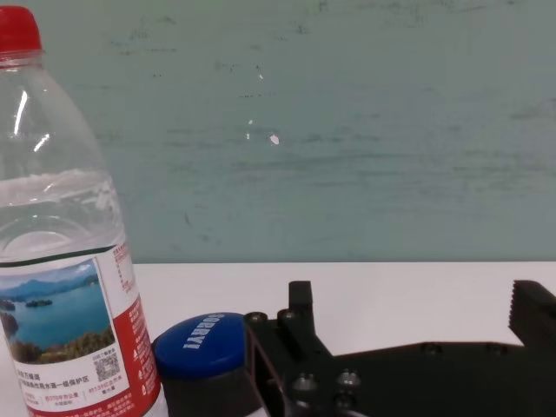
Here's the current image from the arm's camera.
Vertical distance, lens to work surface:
198 mm
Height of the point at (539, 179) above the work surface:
66 mm
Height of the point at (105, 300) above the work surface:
105 mm
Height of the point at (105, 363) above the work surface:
77 mm
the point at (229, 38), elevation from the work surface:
216 mm
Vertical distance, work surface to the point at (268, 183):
80 mm
